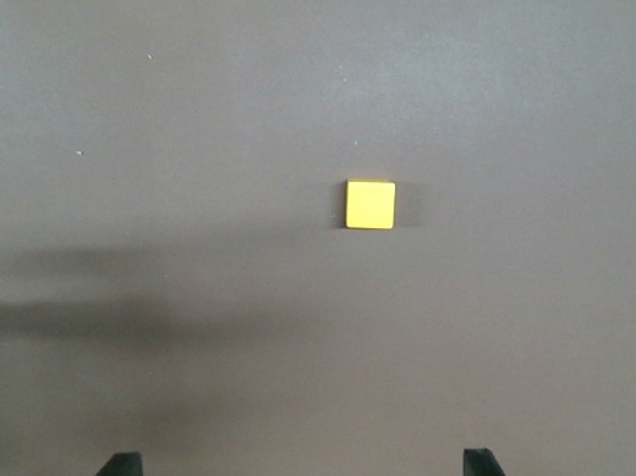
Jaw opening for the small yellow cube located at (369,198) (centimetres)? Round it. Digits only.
5

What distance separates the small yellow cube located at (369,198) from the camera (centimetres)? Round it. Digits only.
60

